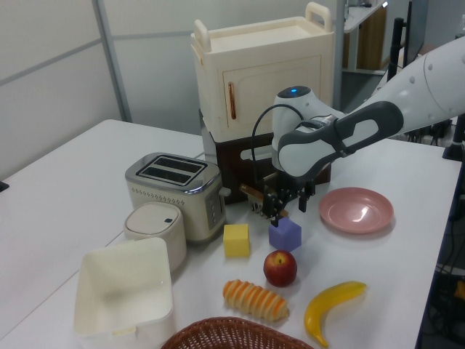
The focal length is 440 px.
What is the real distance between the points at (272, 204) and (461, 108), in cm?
47.2
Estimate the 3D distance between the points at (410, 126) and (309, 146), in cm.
17.3
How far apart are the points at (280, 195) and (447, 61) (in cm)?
48.7
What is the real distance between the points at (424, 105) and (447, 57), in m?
0.076
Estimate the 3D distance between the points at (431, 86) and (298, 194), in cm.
46.7
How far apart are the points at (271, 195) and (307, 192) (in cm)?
12.9
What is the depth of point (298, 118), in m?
0.896
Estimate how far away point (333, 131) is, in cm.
75.4
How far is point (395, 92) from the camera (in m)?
0.690
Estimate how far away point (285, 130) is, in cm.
91.5
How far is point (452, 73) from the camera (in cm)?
63.0
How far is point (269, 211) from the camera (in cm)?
102.9
